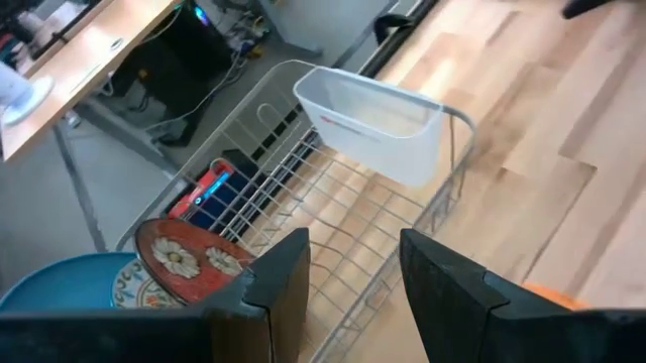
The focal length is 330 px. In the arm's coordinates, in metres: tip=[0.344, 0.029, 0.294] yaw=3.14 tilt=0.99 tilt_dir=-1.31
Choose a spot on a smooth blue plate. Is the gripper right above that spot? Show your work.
Smooth blue plate: pixel (71, 285)
Spot straight below the gripper: (441, 350)
Error right in the picture ≈ -0.339 m
Error up in the picture ≈ 0.054 m
Picture right, in the arm's axes = (cos(yaw), sin(yaw)) = (cos(3.14), sin(3.14)) = (-1.000, 0.002)
Picture up, in the arm's axes = (-sin(yaw), cos(yaw)) = (-0.002, -1.000)
Move = error right × picture right + error up × picture up = -0.339 × (-1.000, 0.002) + 0.054 × (-0.002, -1.000) = (0.339, -0.055) m
New position = tip + move = (0.344, 0.029) + (0.339, -0.055) = (0.683, -0.026) m
Length of the move = √(0.339² + (-0.055)²) = 0.343 m
Lined up (within 0.02 m)? 0.343 ≥ 0.02, so no
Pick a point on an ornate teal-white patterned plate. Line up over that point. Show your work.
Ornate teal-white patterned plate: pixel (137, 292)
Spot straight below the gripper: (441, 350)
Error right in the picture ≈ -0.284 m
Error up in the picture ≈ 0.052 m
Picture right, in the arm's axes = (cos(yaw), sin(yaw)) = (cos(3.14), sin(3.14)) = (-1.000, 0.002)
Picture up, in the arm's axes = (-sin(yaw), cos(yaw)) = (-0.002, -1.000)
Move = error right × picture right + error up × picture up = -0.284 × (-1.000, 0.002) + 0.052 × (-0.002, -1.000) = (0.284, -0.053) m
New position = tip + move = (0.344, 0.029) + (0.284, -0.053) = (0.628, -0.024) m
Length of the move = √(0.284² + (-0.053)²) = 0.289 m
Lined up to begin with (within 0.02 m)? 0.289 ≥ 0.02, so no
